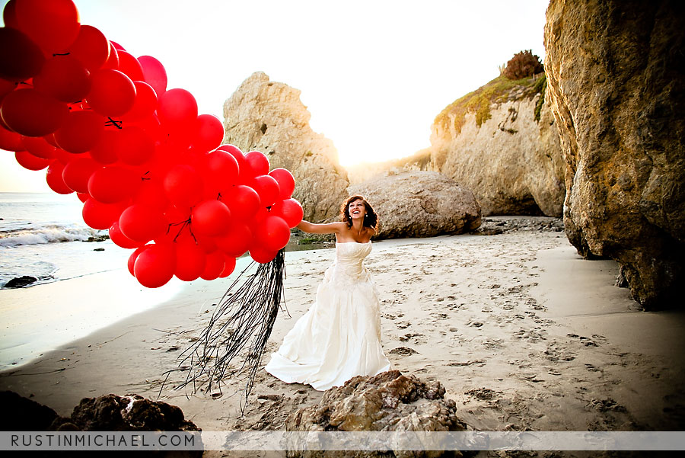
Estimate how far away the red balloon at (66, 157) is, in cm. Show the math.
Endpoints: (55, 150), (75, 157)
True size ≈ 11.2 cm
Size in the image = √((75 - 55)² + (157 - 150)²) = 21 px
Focal length ≈ 330 px
Depth = focal length · true size / size in the image = 330 · 11.2 / 21 = 176.0 cm
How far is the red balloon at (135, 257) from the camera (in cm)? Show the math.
Endpoints: (146, 245), (132, 275)
True size ≈ 19.9 cm
Size in the image = √((146 - 132)² + (275 - 245)²) = 33 px
Depth = focal length · true size / size in the image = 330 · 19.9 / 33 = 199.0 cm
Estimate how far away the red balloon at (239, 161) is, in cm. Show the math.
Endpoints: (221, 145), (246, 175)
True size ≈ 23.5 cm
Size in the image = √((246 - 221)² + (175 - 145)²) = 39 px
Depth = focal length · true size / size in the image = 330 · 23.5 / 39 = 198.8 cm
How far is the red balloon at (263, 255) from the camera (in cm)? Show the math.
Endpoints: (249, 250), (275, 257)
True size ≈ 15.9 cm
Size in the image = √((275 - 249)² + (257 - 250)²) = 27 px
Depth = focal length · true size / size in the image = 330 · 15.9 / 27 = 194.3 cm
